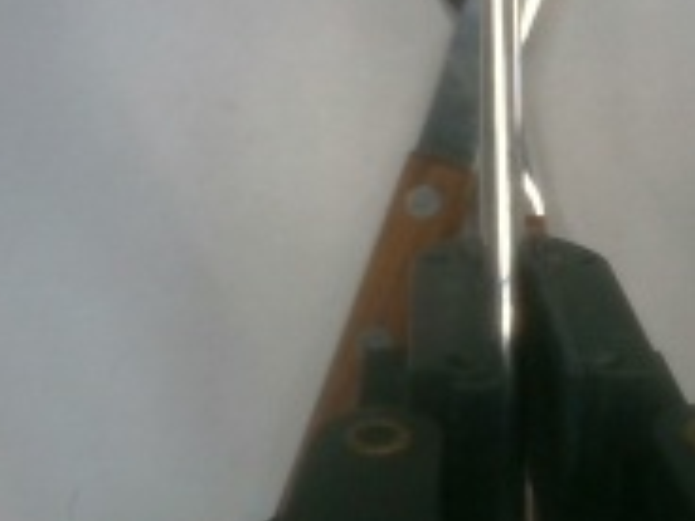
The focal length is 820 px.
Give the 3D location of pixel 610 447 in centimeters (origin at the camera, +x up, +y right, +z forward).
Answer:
(-1.6, 2.2, 6.8)

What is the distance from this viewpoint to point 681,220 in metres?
0.150

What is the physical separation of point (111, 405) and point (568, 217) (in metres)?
0.099

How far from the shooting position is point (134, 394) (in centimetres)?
17.0

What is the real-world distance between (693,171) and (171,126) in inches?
4.25

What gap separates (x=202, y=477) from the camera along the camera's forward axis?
16.4cm

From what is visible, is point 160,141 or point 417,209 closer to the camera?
point 417,209

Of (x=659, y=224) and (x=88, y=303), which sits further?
(x=88, y=303)

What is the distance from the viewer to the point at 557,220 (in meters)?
0.156

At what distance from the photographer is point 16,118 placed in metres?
0.190

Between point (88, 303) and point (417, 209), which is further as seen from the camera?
point (88, 303)

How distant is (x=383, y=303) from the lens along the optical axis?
14.5 centimetres

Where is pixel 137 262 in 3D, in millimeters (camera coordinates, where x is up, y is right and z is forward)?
(0, -43, 176)

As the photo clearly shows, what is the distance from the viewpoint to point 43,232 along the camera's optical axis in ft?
0.600

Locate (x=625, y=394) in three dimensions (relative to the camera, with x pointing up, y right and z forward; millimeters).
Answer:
(-11, 24, 68)

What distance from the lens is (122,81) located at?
18.5 centimetres

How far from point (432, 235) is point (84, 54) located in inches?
3.71

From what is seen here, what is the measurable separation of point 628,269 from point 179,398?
9.1cm

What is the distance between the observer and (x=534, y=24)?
16.3cm

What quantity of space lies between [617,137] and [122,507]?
12.1 cm
